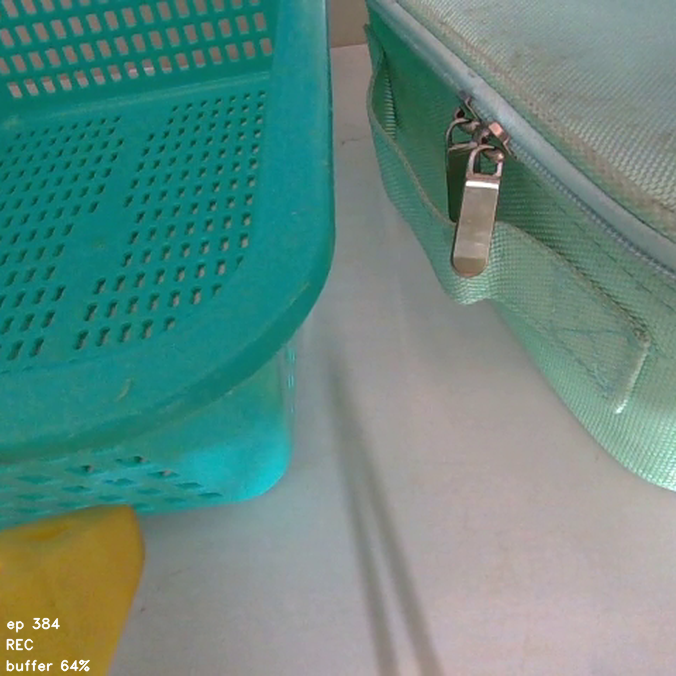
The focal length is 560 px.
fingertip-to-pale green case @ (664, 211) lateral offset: 4.7 centimeters right
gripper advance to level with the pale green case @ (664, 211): 3.5 centimeters
